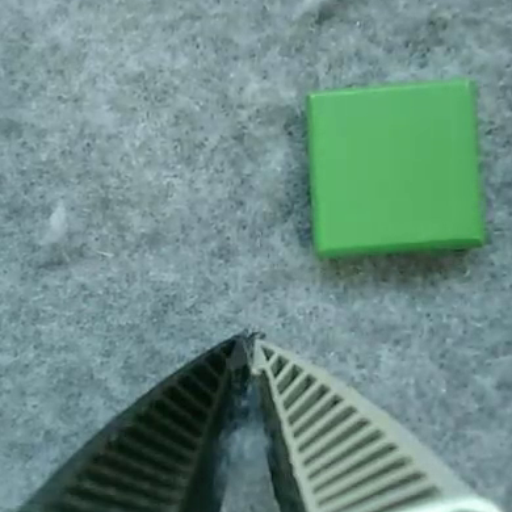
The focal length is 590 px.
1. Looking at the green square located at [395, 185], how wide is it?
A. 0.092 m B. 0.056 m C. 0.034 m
C. 0.034 m
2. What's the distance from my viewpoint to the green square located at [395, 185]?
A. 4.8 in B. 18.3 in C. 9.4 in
A. 4.8 in
